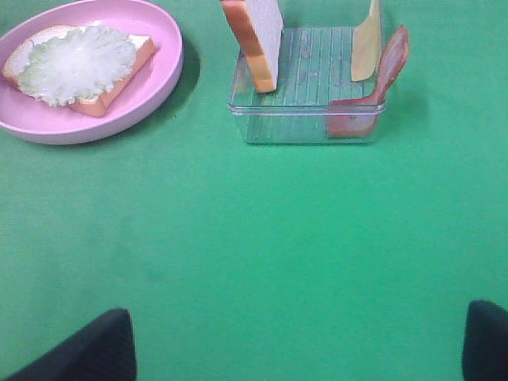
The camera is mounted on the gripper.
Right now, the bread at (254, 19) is 360 mm from the gripper tips.
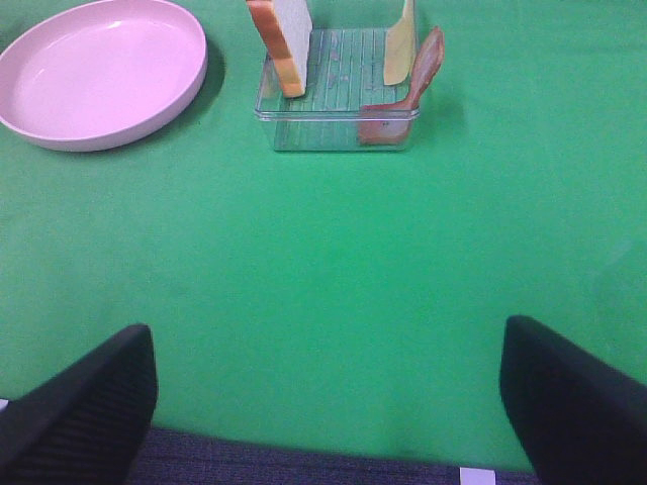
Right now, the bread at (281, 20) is 359 mm from the gripper tips.
